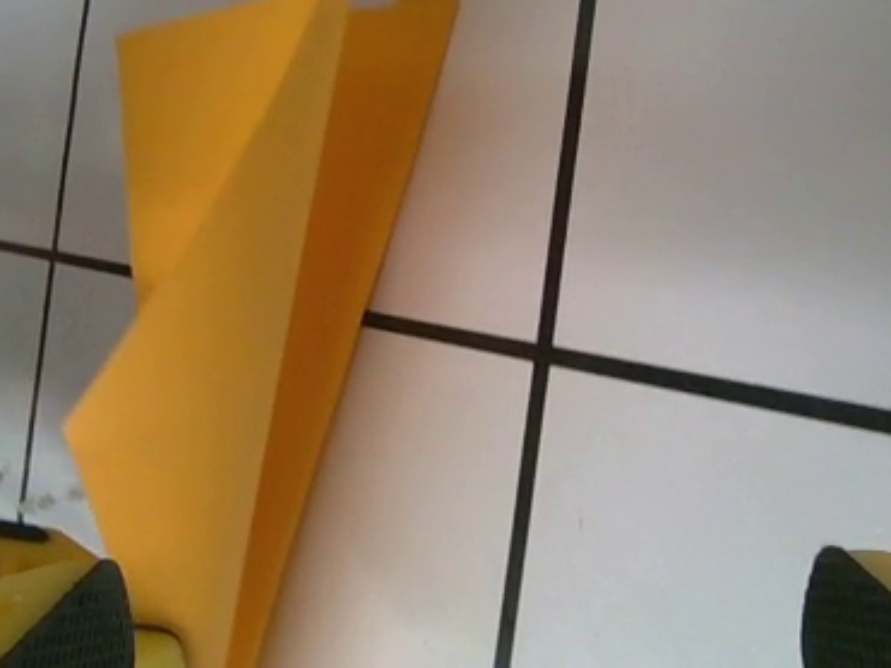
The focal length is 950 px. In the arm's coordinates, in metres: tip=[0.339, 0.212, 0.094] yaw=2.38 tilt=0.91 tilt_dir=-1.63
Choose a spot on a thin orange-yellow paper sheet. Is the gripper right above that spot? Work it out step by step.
Thin orange-yellow paper sheet: pixel (241, 332)
Where the gripper would land: (786, 533)
Error right in the picture ≈ -0.074 m
Error up in the picture ≈ 0.036 m
Picture right, in the arm's axes = (cos(yaw), sin(yaw)) = (cos(2.38), sin(2.38)) = (-0.724, 0.690)
Picture up, in the arm's axes = (-sin(yaw), cos(yaw)) = (-0.690, -0.724)
Move = error right * picture right + error up * picture up = -0.074 * (-0.724, 0.690) + 0.036 * (-0.690, -0.724) = (0.029, -0.077) m
Target = tip + move = (0.339, 0.212) + (0.029, -0.077) = (0.368, 0.135) m
Length of the move = sqrt(0.029^2 + (-0.077)^2) = 0.082 m
Lined up (within 0.02 m)? 0.082 >= 0.02, so no
